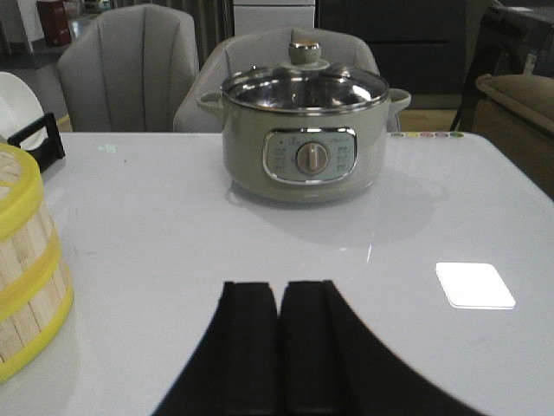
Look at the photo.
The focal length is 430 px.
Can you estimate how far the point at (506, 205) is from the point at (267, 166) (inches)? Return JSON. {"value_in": 13.3}
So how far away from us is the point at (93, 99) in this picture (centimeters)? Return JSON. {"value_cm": 143.3}
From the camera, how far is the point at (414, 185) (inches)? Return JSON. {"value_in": 25.7}
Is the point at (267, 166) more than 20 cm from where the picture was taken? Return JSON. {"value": true}
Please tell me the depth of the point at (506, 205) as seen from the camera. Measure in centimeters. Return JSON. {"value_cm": 59.8}
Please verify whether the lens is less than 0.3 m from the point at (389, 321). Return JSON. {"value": false}
